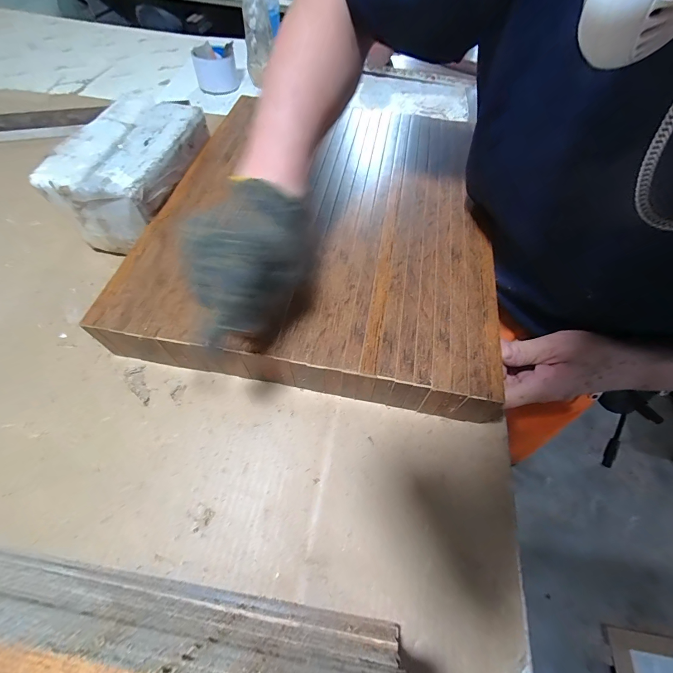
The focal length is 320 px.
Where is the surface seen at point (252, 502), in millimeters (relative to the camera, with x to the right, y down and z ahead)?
(-73, 144, 279)

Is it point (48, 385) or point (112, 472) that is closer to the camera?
point (112, 472)

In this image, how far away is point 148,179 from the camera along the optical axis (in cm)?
36.1

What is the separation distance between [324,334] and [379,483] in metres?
0.143

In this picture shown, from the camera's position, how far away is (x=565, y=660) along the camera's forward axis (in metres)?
0.844

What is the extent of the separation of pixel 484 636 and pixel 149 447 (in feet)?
1.018

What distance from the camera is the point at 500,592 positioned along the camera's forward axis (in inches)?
9.79

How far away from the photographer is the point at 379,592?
0.248 metres

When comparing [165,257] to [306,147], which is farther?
[165,257]

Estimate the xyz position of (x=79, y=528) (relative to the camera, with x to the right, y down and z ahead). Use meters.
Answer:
(-0.213, 0.158, 0.266)

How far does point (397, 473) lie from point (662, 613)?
1.274 m

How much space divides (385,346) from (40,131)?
2.307 ft

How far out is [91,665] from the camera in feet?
0.409

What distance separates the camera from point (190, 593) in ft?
0.763

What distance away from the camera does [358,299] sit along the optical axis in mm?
321

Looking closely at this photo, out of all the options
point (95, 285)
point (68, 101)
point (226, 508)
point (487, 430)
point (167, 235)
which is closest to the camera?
point (226, 508)

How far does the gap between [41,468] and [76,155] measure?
33.5 centimetres

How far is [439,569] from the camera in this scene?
25.5cm

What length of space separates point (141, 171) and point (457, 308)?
374 mm

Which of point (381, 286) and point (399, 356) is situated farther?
point (381, 286)

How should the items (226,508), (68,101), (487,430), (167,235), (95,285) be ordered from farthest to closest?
(68,101)
(95,285)
(167,235)
(487,430)
(226,508)

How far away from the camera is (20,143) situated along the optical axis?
54.0 cm

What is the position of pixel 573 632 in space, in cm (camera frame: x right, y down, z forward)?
(64.8, 81.0, 88.1)
